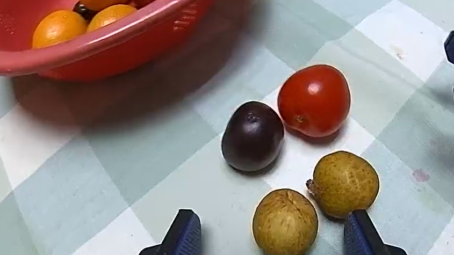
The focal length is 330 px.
### Compared with 0.01 m, is the dark plum narrower? Write 1 for yes and 0 for no.
0

### Considering the location of the dark plum at <252, 136>, what displacement along the camera's left/right, up/down and forward/back would the red tomato at <313, 100> need to reach it?
0.025 m left, 0.015 m down and 0.005 m back.

